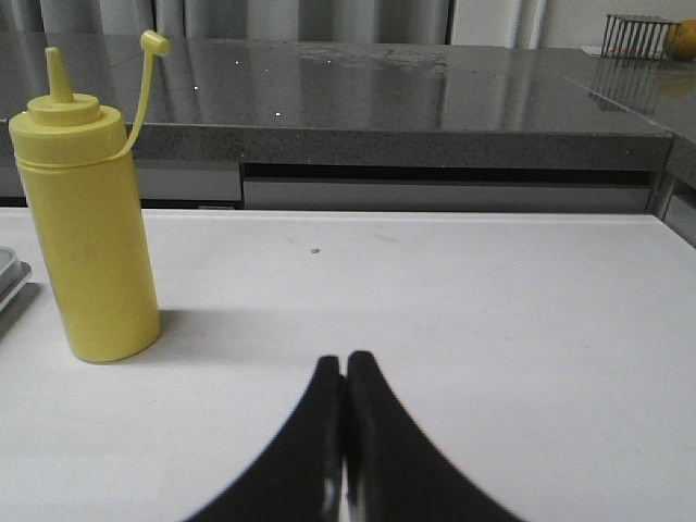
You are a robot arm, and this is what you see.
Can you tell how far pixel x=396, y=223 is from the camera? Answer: It's roughly 577 mm from the lens.
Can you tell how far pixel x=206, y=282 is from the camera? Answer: It's roughly 465 mm from the lens.
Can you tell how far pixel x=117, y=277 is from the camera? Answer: It's roughly 344 mm from the lens.
